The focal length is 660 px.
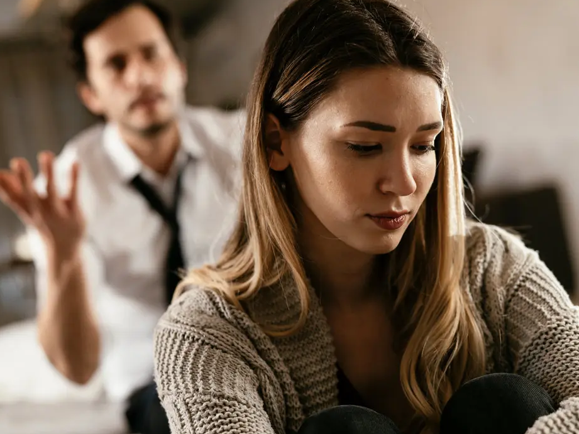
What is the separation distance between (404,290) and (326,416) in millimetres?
272

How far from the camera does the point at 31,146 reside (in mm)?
4766

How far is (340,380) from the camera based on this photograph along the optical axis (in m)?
0.92

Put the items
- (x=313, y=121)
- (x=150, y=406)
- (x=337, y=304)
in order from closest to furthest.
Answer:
(x=313, y=121) < (x=337, y=304) < (x=150, y=406)

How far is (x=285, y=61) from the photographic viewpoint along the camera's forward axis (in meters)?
0.85

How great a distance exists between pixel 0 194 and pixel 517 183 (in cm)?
174

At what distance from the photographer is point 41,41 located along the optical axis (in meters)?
4.85

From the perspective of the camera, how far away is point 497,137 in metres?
2.39

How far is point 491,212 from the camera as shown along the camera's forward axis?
2114 millimetres

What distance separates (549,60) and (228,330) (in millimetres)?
1693

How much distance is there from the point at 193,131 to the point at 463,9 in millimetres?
1262

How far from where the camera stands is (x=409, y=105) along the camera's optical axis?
78 cm

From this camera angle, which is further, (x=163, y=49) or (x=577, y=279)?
(x=577, y=279)

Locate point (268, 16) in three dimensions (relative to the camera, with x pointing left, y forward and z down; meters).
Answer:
(0.11, 3.58, -1.10)

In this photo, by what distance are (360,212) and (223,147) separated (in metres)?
0.90

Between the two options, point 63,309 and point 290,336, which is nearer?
point 290,336

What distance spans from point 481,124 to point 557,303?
5.51ft

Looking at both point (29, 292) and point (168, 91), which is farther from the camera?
point (29, 292)

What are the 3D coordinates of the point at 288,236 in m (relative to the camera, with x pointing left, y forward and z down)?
(0.00, 0.90, 0.03)

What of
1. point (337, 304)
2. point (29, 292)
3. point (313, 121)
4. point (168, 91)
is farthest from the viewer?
point (29, 292)

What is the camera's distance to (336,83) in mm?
801

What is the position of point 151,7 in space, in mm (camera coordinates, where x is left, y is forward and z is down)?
(360, 1717, -548)

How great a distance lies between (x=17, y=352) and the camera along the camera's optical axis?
2137mm
